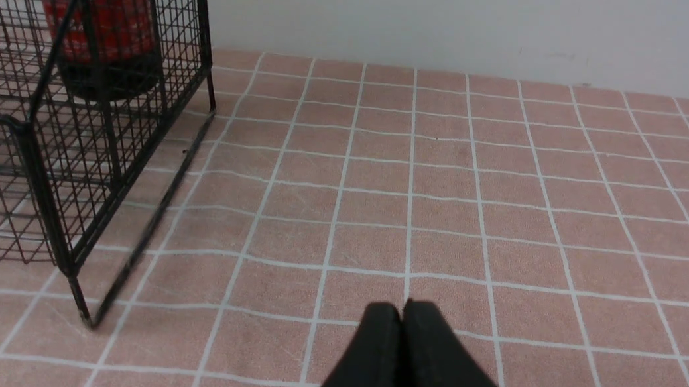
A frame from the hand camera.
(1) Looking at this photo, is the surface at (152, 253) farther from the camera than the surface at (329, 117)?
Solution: No.
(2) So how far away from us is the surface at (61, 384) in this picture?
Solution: Approximately 29 cm.
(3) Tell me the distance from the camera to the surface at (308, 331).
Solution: Approximately 32 cm.
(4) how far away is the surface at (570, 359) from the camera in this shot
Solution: Approximately 31 cm.
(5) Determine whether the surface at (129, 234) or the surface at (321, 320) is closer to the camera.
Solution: The surface at (321, 320).
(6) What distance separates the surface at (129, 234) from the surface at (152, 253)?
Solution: Approximately 2 cm.
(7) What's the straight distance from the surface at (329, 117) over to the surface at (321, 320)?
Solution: Approximately 23 cm.
